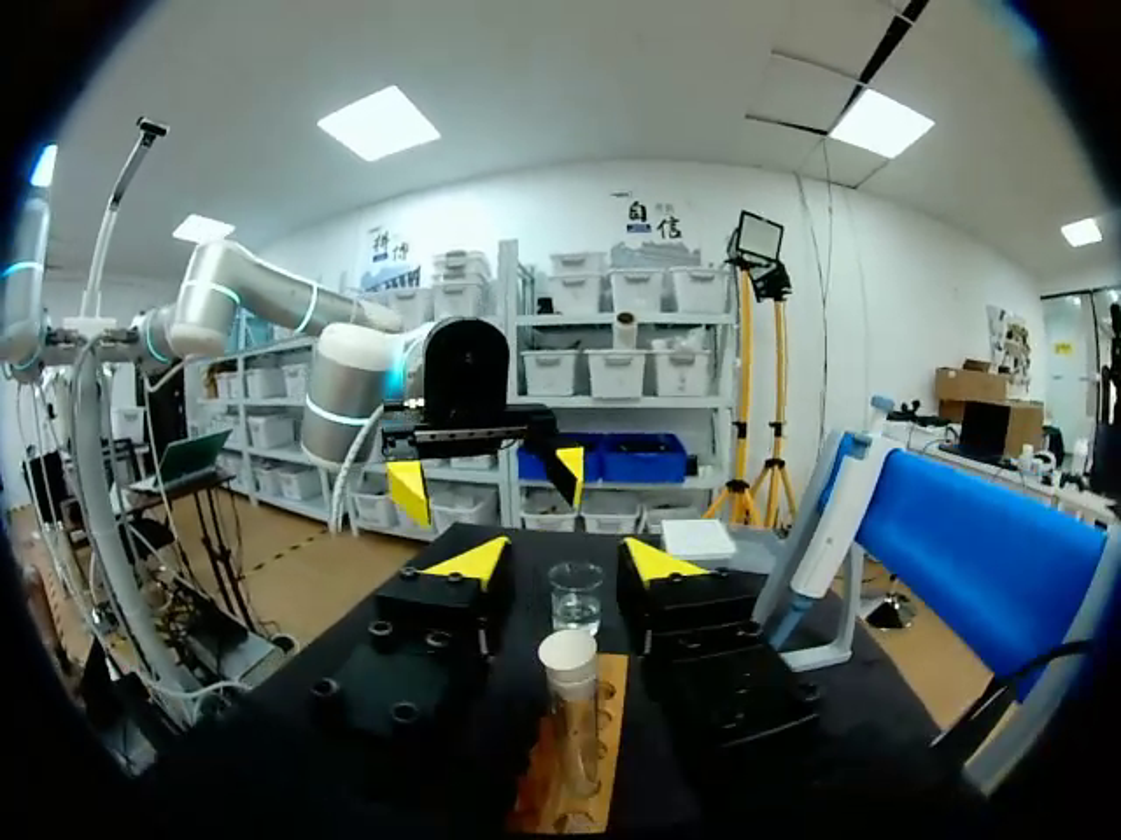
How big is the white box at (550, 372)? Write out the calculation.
Actual size ≈ 25.1 cm
Endpoints: (526, 372), (575, 372)
Size in the image = 575 - 526 = 49 px
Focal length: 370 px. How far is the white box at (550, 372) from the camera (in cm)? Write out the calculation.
Depth = focal length * actual size / size in the image = 370 * 25.1 / 49 = 189.5 cm
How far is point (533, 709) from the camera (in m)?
0.271
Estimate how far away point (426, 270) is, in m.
2.460
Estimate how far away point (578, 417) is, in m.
2.404
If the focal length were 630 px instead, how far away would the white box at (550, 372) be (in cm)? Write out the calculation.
Depth = focal length * actual size / size in the image = 630 * 25.1 / 49 = 322.7 cm
